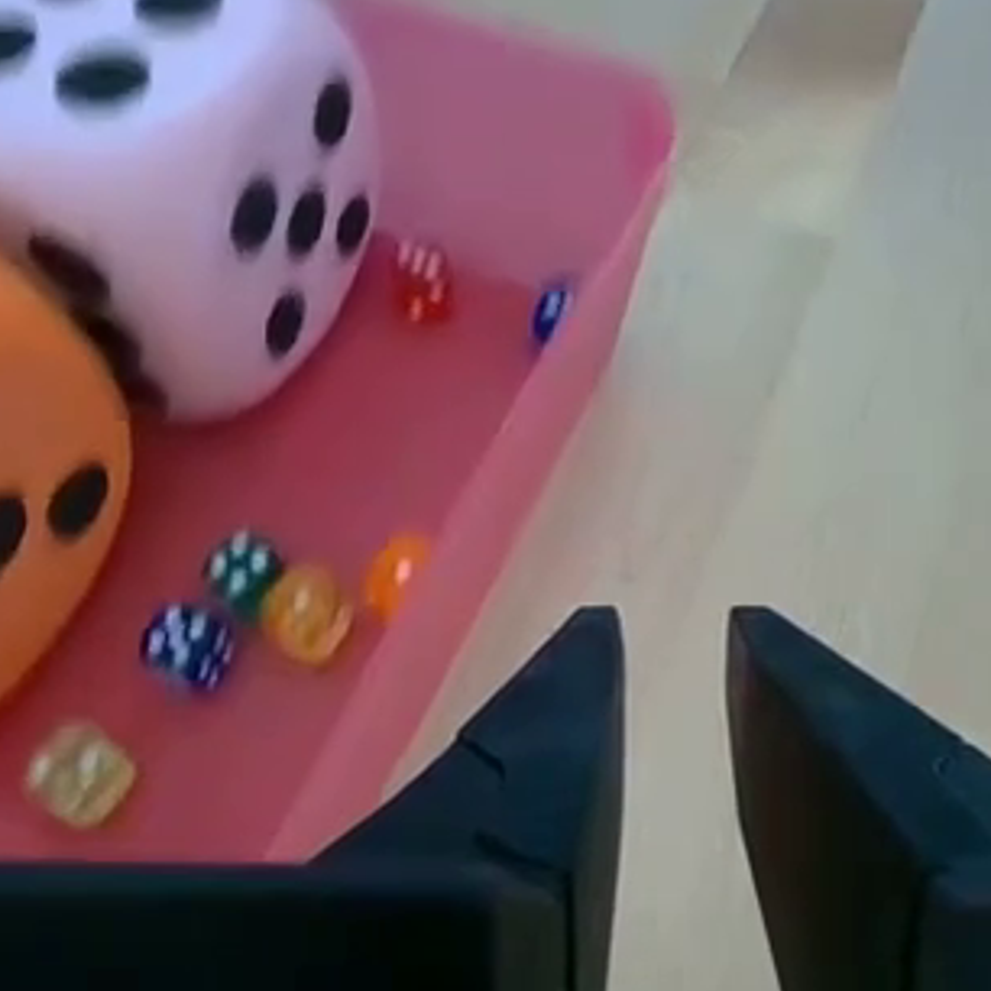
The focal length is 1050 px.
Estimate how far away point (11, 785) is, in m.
0.20
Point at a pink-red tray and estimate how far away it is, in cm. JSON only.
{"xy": [406, 438], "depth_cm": 25.5}
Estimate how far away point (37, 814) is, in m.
0.20
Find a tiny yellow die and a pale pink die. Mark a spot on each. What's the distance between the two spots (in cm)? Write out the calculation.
Tiny yellow die: at (82, 772), depth ≈ 20.0 cm
Pale pink die: at (118, 102), depth ≈ 19.4 cm
Difference across the image ≈ 12.7 cm
Depth difference = 20.0 - 19.4 = 0.6 cm
Distance = √(difference across the image² + depth difference²) = √(12.7² + 0.6²) = 12.7 cm
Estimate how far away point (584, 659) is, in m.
0.09
